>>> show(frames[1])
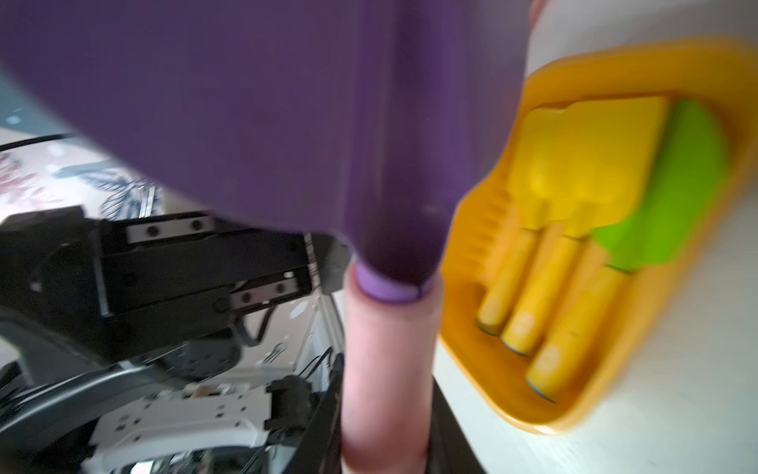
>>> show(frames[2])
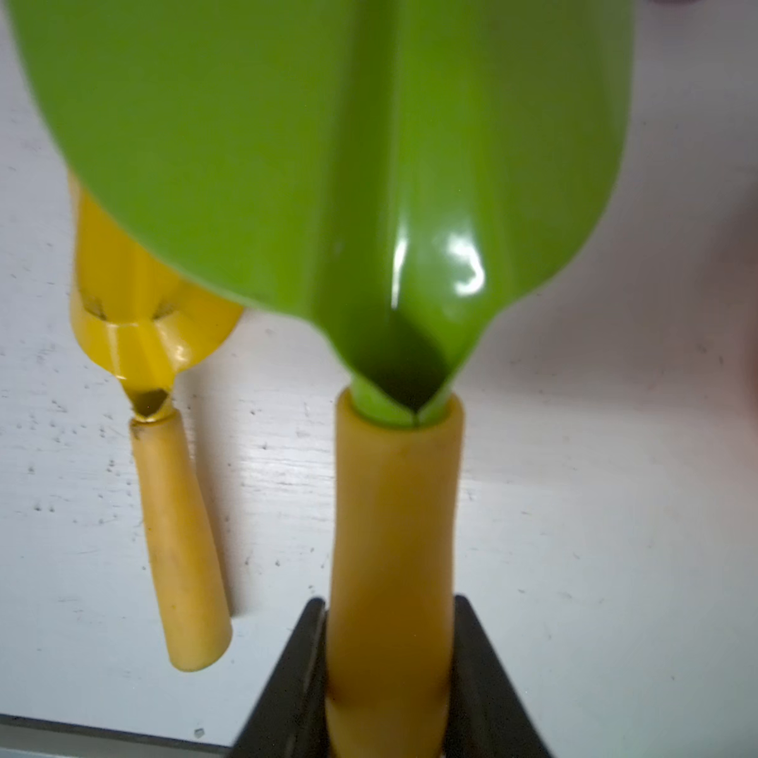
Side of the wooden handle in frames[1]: right.
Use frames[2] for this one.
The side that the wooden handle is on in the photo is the left.
